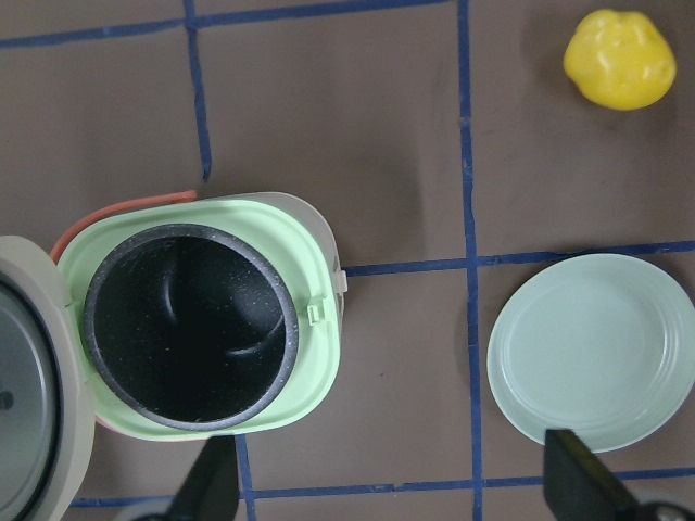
how far away is the cooker at (315,233) from the camera in this shot
I need it in centimeters. Round it. Just the number. 35
Let me know whether pixel (645,431) is farther from the camera than 30 cm. Yes.
Nearer to camera: pixel (98,344), or pixel (59,103)? pixel (98,344)
What's the distance from my viewpoint to pixel (29,284) in centimeters? Round it. Just the number. 29
distance from camera to pixel (633,454) in centimeters? Round it. Just the number. 52
please estimate depth for pixel (185,290)
I need it in centimeters. Round it. Just the number. 43
